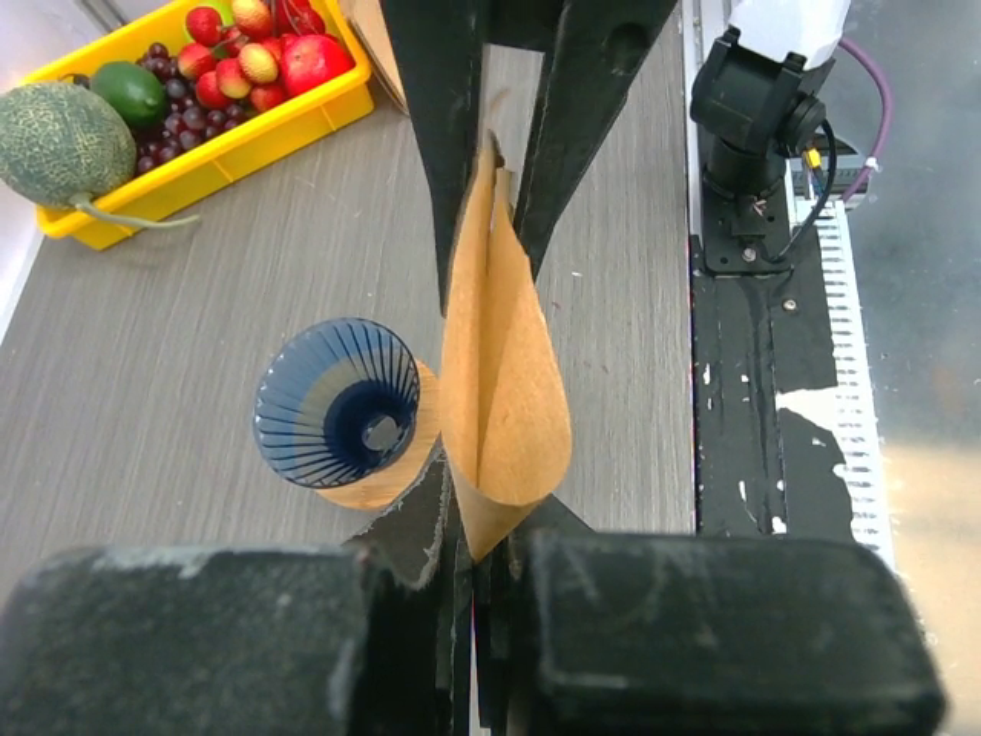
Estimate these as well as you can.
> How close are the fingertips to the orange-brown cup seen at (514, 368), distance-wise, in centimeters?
Approximately 6.8 cm
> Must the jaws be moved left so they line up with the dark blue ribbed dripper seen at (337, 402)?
Yes
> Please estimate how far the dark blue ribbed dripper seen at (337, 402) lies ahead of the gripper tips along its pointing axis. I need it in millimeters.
Approximately 142 mm
